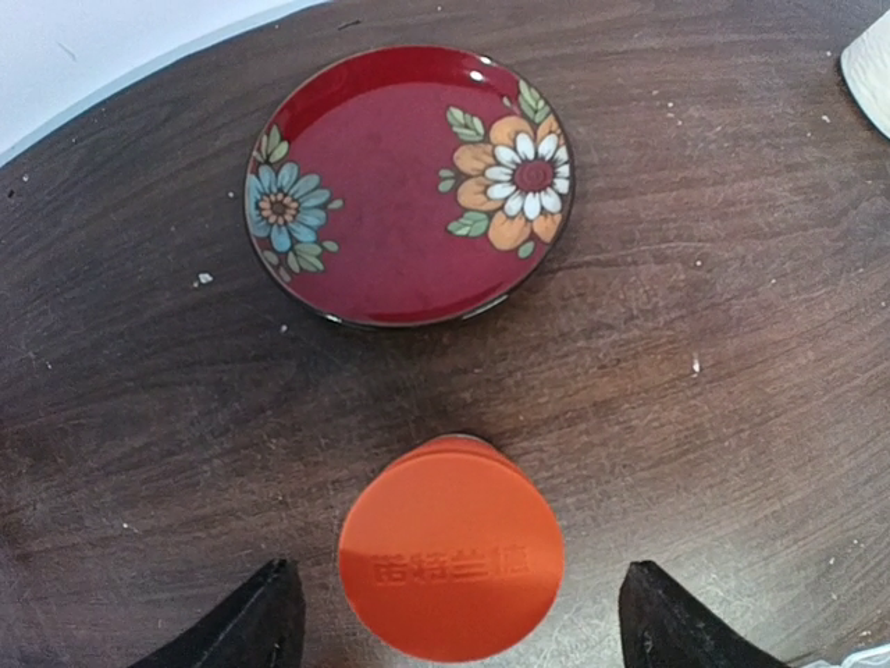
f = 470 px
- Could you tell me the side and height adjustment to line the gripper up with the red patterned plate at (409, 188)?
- The move is 1.0 inches left and 2.7 inches up.
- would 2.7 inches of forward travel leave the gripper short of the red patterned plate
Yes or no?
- yes
